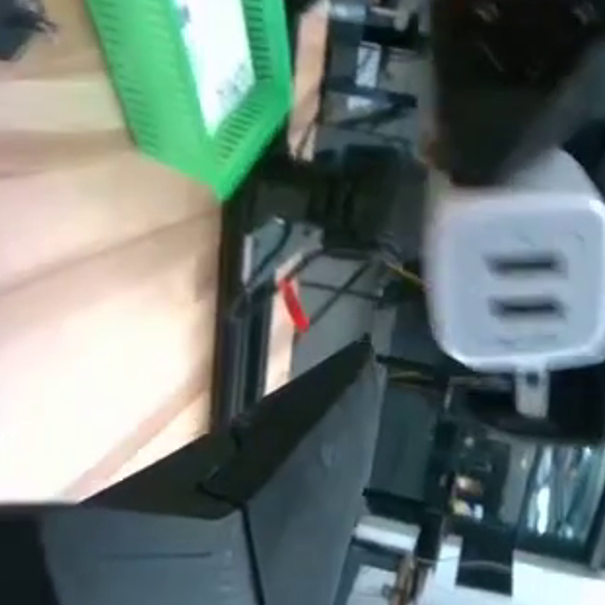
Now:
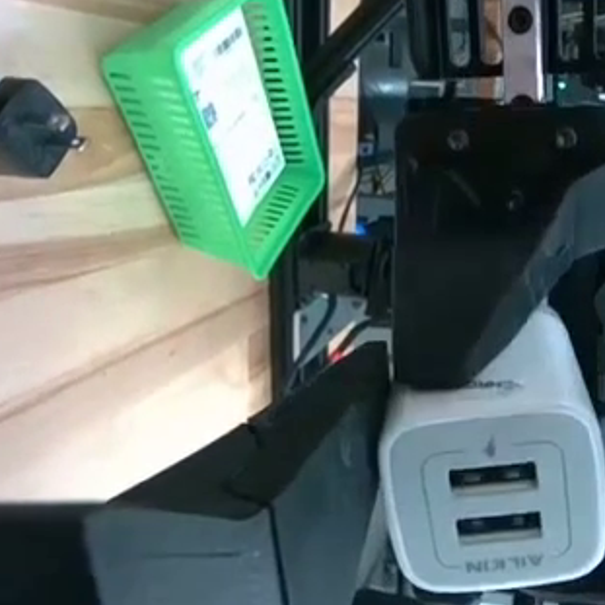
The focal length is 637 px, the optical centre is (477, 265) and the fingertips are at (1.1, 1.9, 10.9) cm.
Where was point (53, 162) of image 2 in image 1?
[15, 45]
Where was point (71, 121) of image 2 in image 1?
[39, 2]
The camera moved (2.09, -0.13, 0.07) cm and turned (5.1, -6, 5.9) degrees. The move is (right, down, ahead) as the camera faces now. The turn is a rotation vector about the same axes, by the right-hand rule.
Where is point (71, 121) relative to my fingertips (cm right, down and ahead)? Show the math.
Same point in image 1: (39, 2)
Lens distortion: small
Without the rotation = (39, 2) rotated by (-5.1, 6, -5.9) degrees = (122, 119)
Parallax in x = 122 - 71 = 51 px
Pixels from centre = 122 - 477 = -355 px
Depth = (focal length × move right - pixels from centre × move ahead) / parallax = (637 × 2.09 - (-355) × 0.07) / 51 = (1331.33 - (-24.85)) / 51 = 1356.18 / 51 = 26.6 cm
Right of the camera ≈ -17.2 cm
Down from the camera ≈ -6.1 cm
From the fingertips = (right, down, depth) - fingertips = (-17.2, -6.1, 26.6) - (1.1, 1.9, 10.9) = (-18.3, -8.0, 15.7) cm
Between the fingers? no
